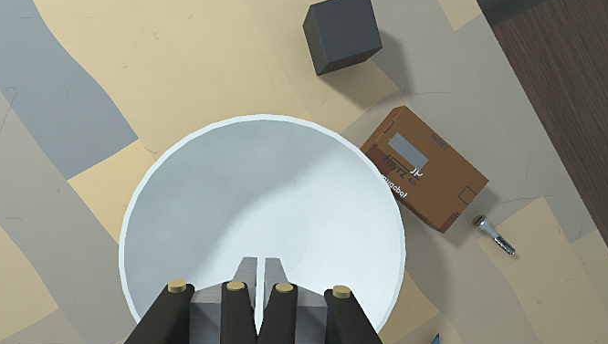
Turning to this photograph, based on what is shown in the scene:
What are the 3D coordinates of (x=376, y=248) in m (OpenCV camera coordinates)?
(0.047, 0.051, 0.223)

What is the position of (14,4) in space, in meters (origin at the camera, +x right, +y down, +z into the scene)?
(-0.195, -0.113, 0.208)

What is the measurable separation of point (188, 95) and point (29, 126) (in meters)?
0.112

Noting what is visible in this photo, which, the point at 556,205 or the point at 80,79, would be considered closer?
the point at 80,79

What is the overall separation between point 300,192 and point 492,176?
0.489 ft

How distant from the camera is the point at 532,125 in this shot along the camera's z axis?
0.268m

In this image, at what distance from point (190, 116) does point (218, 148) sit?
0.142ft

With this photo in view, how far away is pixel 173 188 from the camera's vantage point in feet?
0.677

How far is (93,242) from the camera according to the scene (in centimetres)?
22.8

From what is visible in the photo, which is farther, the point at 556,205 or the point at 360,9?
the point at 556,205

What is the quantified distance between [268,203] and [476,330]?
0.653 feet

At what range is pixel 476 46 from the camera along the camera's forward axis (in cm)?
25.7

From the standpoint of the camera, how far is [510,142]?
0.876 ft

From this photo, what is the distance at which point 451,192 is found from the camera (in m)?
0.241

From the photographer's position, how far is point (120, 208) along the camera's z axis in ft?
0.750

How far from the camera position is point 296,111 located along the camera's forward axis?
24.1cm
